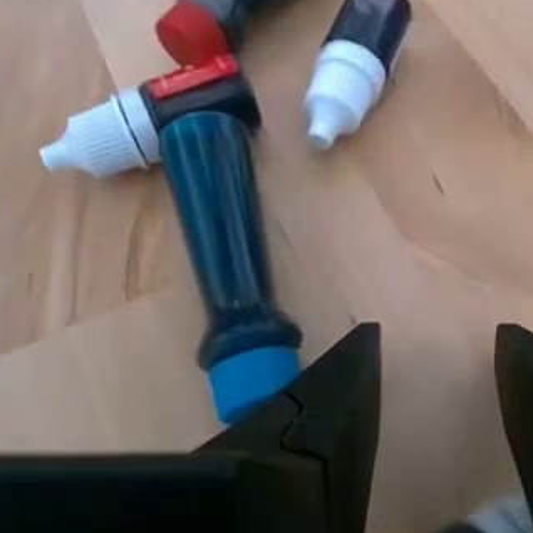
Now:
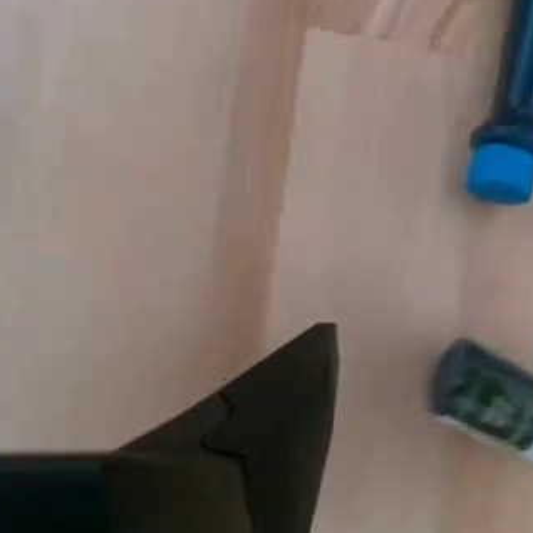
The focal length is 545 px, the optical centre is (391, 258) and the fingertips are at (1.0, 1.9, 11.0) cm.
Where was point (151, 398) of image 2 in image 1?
out of view
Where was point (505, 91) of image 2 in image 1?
[209, 297]
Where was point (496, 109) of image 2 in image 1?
[211, 317]
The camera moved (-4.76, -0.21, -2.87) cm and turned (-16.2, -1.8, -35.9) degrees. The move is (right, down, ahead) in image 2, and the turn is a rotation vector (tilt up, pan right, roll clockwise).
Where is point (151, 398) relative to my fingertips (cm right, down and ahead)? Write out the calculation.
In image 1: out of view, so can't triangulate
Estimated depth ≈ 11.9 cm
Right of the camera = (x - centre x) · depth / focal length = (151 - 391) · 11.9 / 545 = -5.2 cm
Down from the camera = (y - centre y) · depth / focal length = (398 - 258) · 11.9 / 545 = 3.1 cm
From the fingertips = (right, down, depth) - fingertips = (-5.2, 3.1, 11.9) - (1.0, 1.9, 11.0) = (-6.2, 1.2, 0.9) cm
Between the fingers? no
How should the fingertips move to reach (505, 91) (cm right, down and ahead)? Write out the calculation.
In image 1: (209, 297)
Lens distortion: small
Corrected for the turn = (209, 297) rotated by (16.2, 1.8, 35.9) degrees = (279, 37)
Shift in x = 279 - 505 = -226 px
Pixels from centre = 279 - 391 = -112 px
Depth = (focal length · move right - pixels from centre · move ahead) / shift = (545 · (-4.76) - (-112) · (-2.87)) / (-226) = (-2594.2 - 321.44) / (-226) = -2915.64 / (-226) = 12.9 cm
Right of the camera = (x - centre x) · depth / focal length = (505 - 391) · 12.9 / 545 = 2.7 cm
Down from the camera = (y - centre y) · depth / focal length = (91 - 258) · 12.9 / 545 = -4.0 cm
From the fingertips = (right, down, depth) - fingertips = (2.7, -4.0, 12.9) - (1.0, 1.9, 11.0) = (1.7, -5.9, 1.9) cm
Between the fingers? no
